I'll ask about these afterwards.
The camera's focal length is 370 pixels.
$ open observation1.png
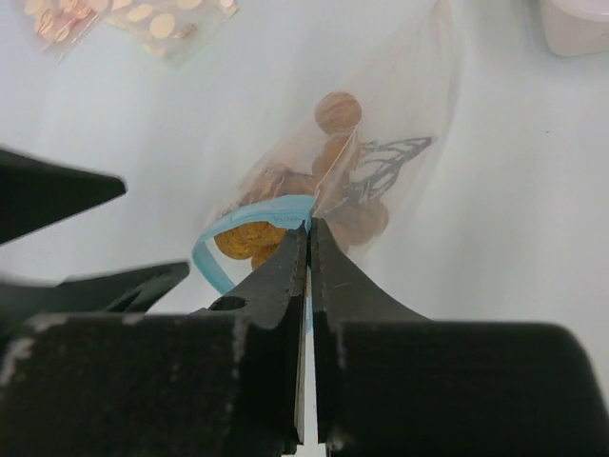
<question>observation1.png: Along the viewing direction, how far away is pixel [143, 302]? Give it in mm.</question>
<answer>That's 166 mm.</answer>
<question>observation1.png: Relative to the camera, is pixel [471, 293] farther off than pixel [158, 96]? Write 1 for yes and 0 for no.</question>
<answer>0</answer>
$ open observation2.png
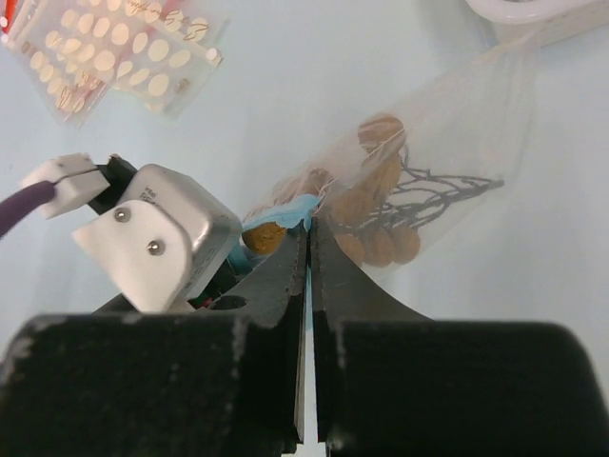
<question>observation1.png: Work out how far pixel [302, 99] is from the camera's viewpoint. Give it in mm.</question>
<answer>380 mm, roughly.</answer>
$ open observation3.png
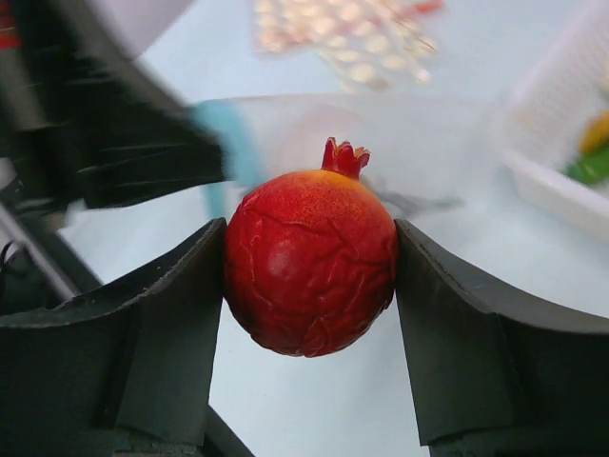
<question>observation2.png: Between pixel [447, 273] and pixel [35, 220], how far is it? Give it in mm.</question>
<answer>It comes to 529 mm.</answer>
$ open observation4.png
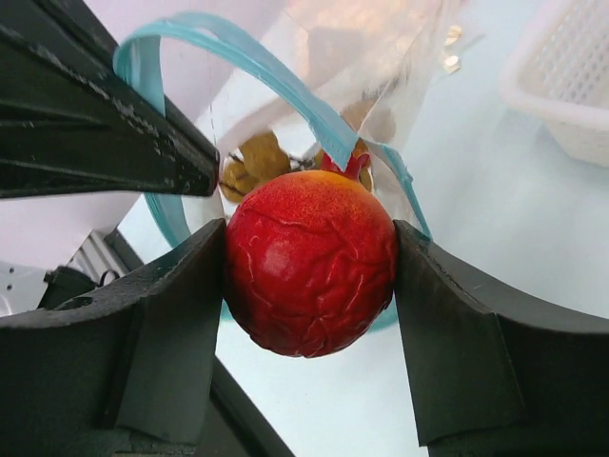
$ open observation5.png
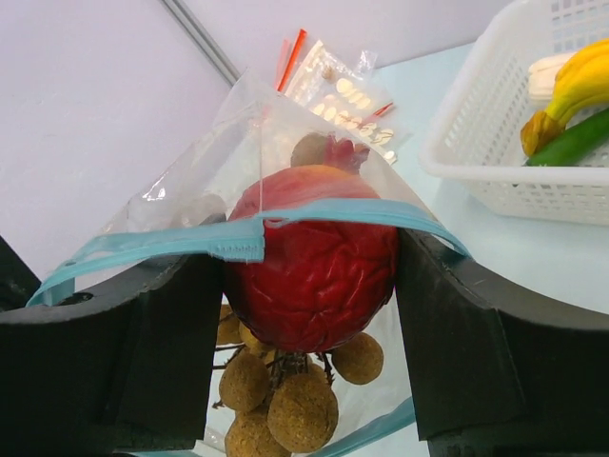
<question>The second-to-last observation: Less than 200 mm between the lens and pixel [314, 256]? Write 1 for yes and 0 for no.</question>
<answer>1</answer>
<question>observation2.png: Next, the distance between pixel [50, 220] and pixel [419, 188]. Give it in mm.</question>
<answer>Around 476 mm.</answer>
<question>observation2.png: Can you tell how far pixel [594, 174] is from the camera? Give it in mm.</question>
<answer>295 mm.</answer>
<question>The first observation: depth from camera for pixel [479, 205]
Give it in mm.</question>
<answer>310 mm from the camera.</answer>
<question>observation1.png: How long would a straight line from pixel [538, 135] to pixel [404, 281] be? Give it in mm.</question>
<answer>Somewhere around 159 mm.</answer>
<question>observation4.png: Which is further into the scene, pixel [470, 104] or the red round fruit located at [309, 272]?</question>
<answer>Pixel [470, 104] lies farther out.</answer>
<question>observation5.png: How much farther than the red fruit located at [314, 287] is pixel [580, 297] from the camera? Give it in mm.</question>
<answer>Around 180 mm, I think.</answer>
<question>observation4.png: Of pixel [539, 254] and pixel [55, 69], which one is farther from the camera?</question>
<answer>The farther one is pixel [539, 254].</answer>
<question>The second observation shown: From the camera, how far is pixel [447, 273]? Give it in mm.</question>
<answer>Roughly 311 mm from the viewpoint.</answer>
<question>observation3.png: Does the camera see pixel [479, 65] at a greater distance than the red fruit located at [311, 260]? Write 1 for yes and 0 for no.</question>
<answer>1</answer>
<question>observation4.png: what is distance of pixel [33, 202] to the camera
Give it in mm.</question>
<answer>The depth is 684 mm.</answer>
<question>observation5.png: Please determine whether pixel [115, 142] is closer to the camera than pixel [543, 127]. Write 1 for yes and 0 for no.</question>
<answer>0</answer>
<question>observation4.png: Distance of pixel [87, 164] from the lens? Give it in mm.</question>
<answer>104 mm.</answer>
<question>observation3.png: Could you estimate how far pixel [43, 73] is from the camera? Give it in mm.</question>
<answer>Maybe 145 mm.</answer>
